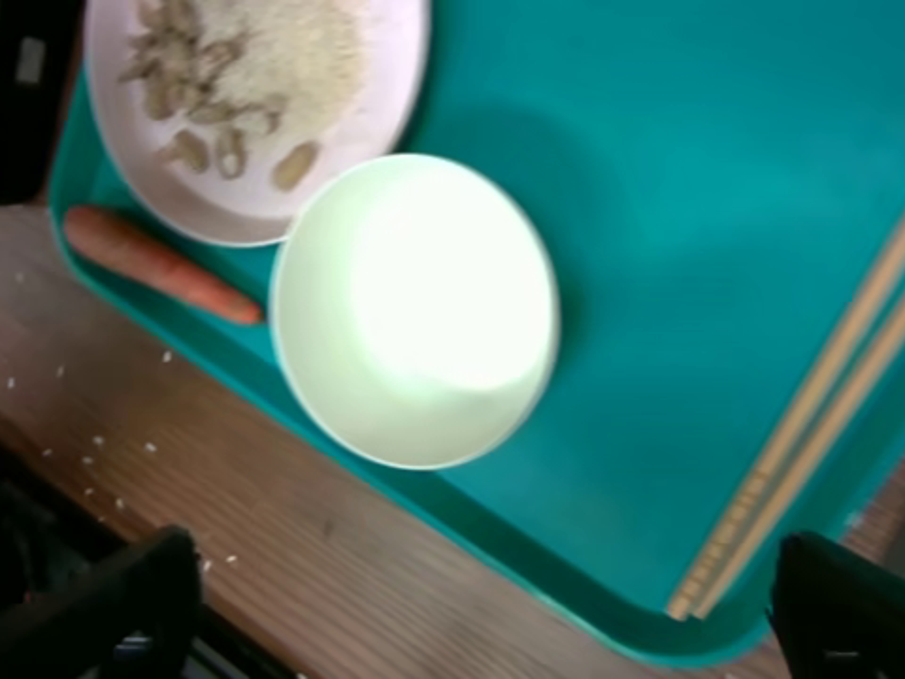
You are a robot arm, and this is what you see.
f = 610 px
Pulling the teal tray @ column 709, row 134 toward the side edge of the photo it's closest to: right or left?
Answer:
Right
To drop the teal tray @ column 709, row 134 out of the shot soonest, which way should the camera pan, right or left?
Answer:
Left
